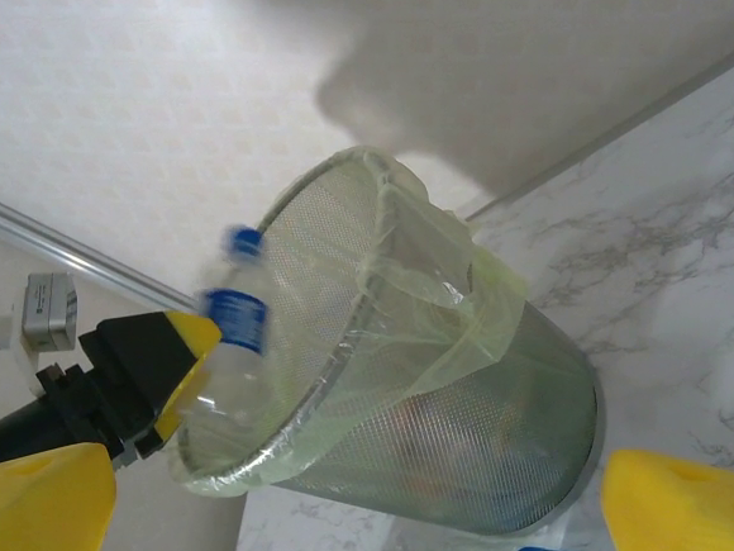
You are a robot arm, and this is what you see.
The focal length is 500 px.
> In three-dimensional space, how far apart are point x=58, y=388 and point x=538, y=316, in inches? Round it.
14 inches.
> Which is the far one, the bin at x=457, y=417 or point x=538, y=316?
Point x=538, y=316.
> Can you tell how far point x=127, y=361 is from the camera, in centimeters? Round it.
27 centimeters.
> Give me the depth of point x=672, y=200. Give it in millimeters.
479 millimeters.
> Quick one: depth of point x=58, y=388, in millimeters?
263 millimeters.
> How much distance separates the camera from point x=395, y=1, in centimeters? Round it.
51 centimeters.
